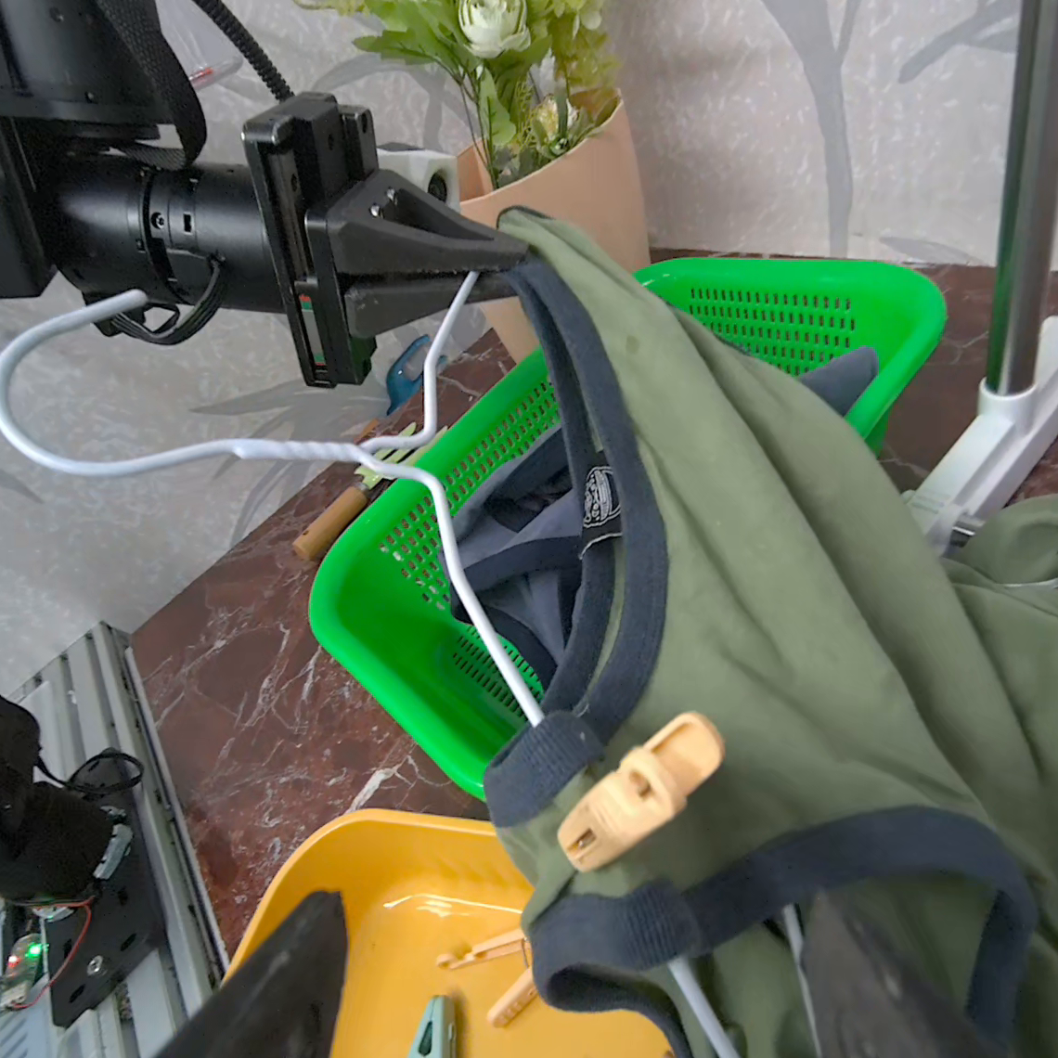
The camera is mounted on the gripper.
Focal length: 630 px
Prompt: Suppose someone mistakenly exchanged the positions of the tan clothespin seen at x=637, y=798 and the teal clothespin seen at x=433, y=1046. Would the tan clothespin seen at x=637, y=798 end up on the right or left of the teal clothespin seen at x=433, y=1046 from this camera's view?
Response: left

Prompt: If you're looking at the teal clothespin seen at x=433, y=1046 in the image and want to look at the tan clothespin seen at x=637, y=798 next, which way do you shift your gaze, left or right?
Response: right

Prompt: If the arm drove the camera straight at either of the teal clothespin seen at x=433, y=1046 or the tan clothespin seen at x=637, y=798 at the same speed, which would leave more time to stop before impact?
Response: the teal clothespin

